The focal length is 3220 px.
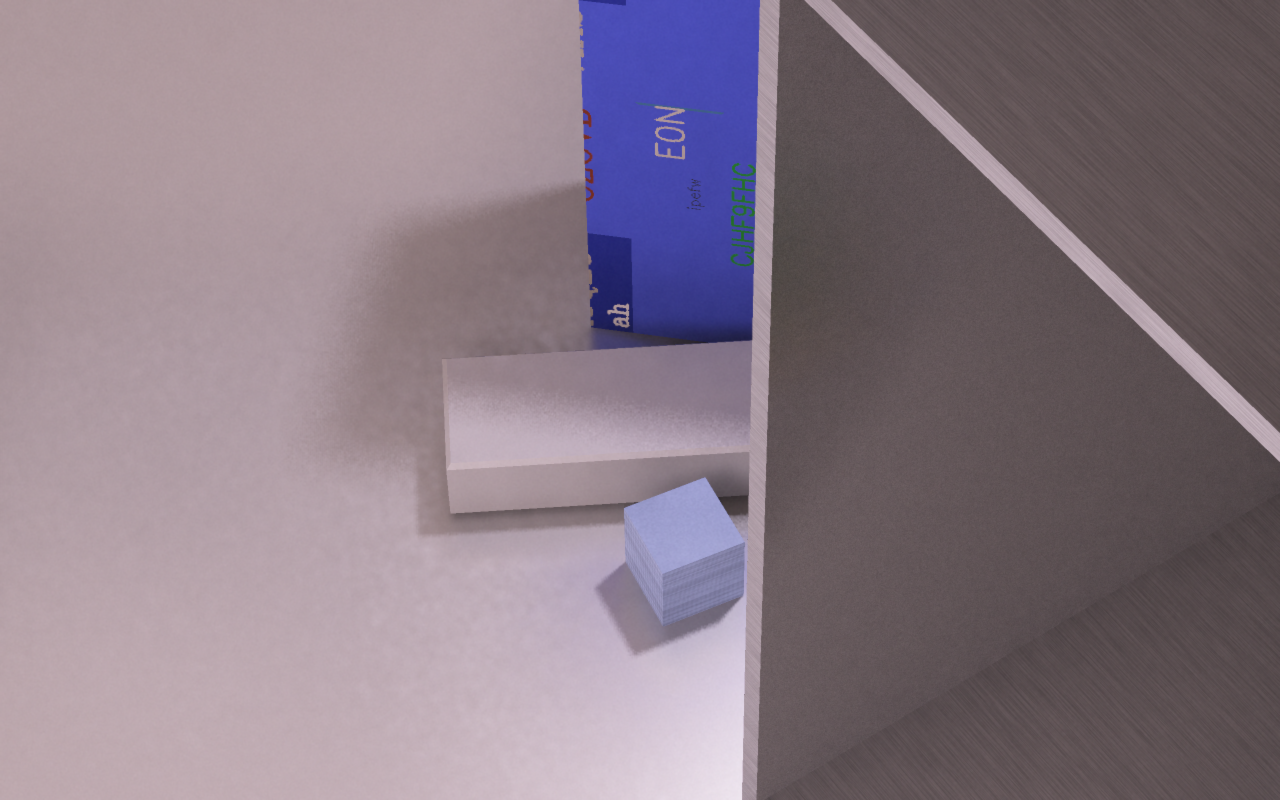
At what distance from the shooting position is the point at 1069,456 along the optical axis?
0.821 meters

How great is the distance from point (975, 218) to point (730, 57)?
162 mm

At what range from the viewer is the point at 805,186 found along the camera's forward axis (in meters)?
0.671

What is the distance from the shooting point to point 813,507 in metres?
0.762

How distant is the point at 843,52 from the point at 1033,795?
27.4 centimetres

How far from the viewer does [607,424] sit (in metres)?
0.910

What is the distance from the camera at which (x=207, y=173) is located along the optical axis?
3.294 ft

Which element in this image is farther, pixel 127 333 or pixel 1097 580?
pixel 127 333

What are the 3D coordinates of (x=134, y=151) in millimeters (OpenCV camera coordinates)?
(-158, -78, 1010)

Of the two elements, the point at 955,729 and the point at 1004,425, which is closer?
the point at 1004,425

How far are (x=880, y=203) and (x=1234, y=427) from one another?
0.694ft

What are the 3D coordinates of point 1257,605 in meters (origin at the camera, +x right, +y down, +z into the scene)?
(0.170, 0.057, 0.887)

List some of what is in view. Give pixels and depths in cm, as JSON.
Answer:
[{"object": "block", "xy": [596, 425], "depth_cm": 90.9}]

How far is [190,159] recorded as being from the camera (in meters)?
1.008

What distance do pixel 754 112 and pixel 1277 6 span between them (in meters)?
0.289

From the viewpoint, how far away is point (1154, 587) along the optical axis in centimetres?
89.2

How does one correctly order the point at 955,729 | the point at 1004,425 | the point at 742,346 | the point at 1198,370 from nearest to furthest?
the point at 1198,370
the point at 1004,425
the point at 955,729
the point at 742,346

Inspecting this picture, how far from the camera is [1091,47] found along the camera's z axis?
0.597m
